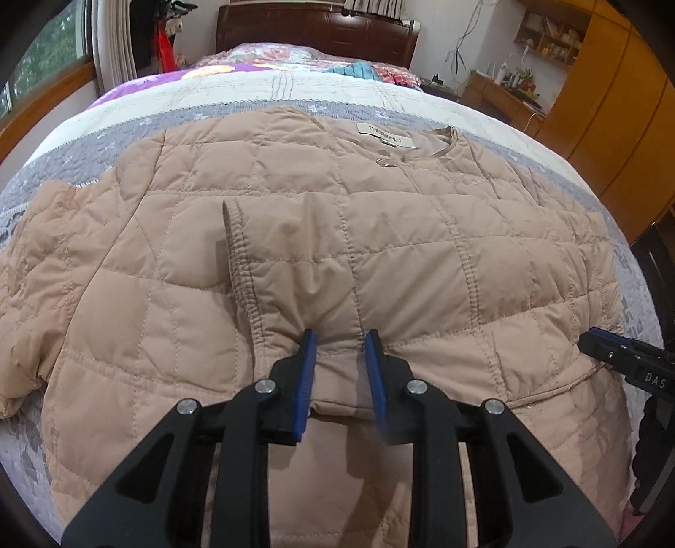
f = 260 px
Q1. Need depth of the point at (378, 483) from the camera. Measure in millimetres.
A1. 87 millimetres

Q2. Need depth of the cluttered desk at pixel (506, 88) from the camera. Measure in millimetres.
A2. 1567 millimetres

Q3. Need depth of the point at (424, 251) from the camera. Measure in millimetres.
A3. 117 millimetres

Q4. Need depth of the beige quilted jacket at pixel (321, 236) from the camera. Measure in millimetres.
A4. 114 millimetres

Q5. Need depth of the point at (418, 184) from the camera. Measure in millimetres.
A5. 175 millimetres

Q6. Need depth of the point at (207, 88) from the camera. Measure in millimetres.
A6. 287 millimetres

